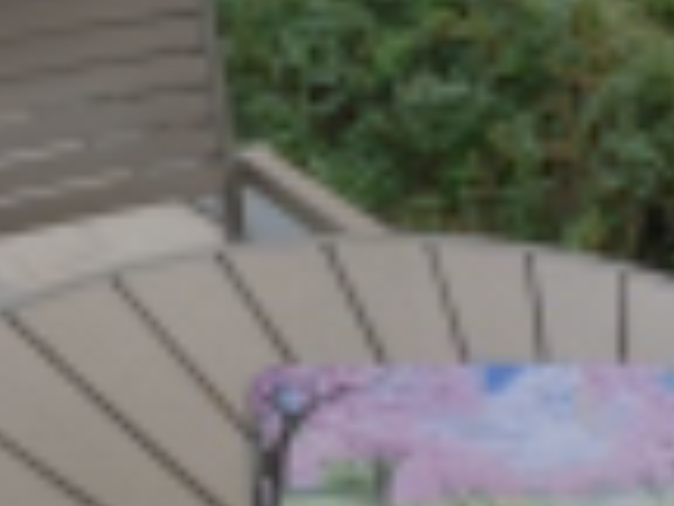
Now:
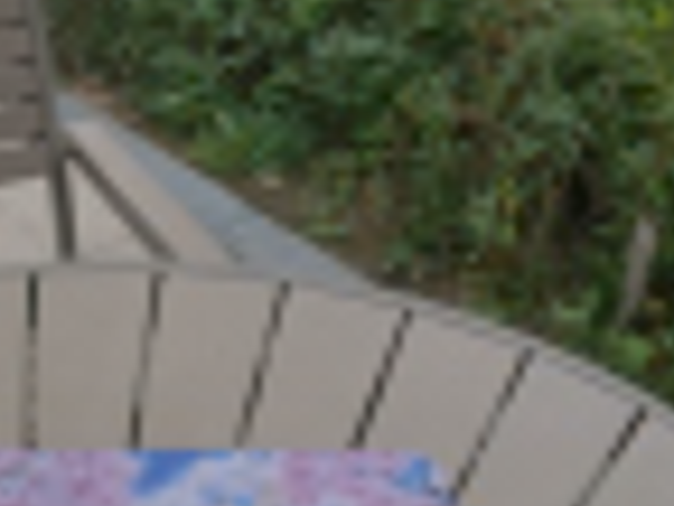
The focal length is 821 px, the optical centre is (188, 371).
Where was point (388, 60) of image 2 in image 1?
[473, 104]
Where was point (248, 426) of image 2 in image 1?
[542, 348]
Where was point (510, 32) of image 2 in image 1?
[589, 74]
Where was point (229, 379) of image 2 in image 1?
[516, 317]
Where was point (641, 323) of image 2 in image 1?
out of view
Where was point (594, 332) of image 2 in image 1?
out of view
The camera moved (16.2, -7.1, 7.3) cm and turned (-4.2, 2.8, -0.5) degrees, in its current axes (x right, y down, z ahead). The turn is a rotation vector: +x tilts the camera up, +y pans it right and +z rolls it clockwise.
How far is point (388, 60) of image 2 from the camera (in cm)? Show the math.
Same point in image 1: (473, 104)
Lens distortion: too large to triangulate
Estimated depth ≈ 190.7 cm
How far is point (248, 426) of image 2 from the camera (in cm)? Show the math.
Same point in image 1: (542, 348)
Lens distortion: too large to triangulate
Estimated depth ≈ 39.5 cm
